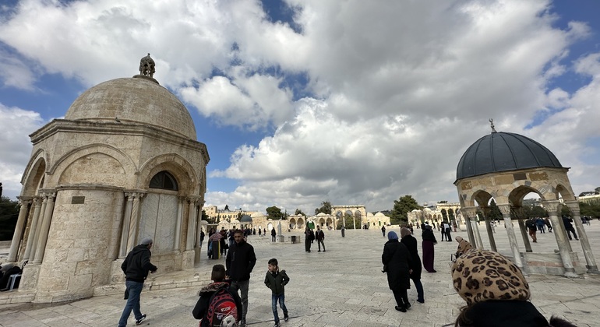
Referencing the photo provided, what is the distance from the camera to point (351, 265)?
32.9 feet

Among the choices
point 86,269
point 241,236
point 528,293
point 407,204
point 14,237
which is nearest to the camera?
point 528,293

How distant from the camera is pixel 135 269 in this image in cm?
483

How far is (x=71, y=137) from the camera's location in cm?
848

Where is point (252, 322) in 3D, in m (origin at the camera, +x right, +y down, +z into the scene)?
(-0.91, 3.06, 4.78)

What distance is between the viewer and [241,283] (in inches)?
184

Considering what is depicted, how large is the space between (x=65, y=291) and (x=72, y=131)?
16.7 feet

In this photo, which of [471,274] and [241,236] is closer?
[471,274]

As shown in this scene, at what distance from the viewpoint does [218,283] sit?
3.04 metres

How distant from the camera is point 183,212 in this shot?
10.5 meters

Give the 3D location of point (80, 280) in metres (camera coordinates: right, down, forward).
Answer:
(-6.40, 3.42, 7.25)

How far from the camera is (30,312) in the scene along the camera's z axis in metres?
6.11

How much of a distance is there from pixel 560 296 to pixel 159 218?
12060 mm

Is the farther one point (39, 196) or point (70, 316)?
point (39, 196)

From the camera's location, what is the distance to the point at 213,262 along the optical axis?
39.4 feet

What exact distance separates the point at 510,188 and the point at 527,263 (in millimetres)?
2484

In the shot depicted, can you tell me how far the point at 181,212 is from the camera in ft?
33.9

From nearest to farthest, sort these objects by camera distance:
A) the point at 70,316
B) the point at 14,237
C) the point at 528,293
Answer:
the point at 528,293, the point at 70,316, the point at 14,237

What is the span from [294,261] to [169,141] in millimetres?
7737

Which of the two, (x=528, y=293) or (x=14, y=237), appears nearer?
(x=528, y=293)

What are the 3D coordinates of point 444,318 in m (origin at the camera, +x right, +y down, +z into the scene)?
(2.70, 2.89, 4.65)

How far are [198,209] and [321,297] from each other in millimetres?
8379

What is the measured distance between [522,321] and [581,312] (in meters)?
5.77
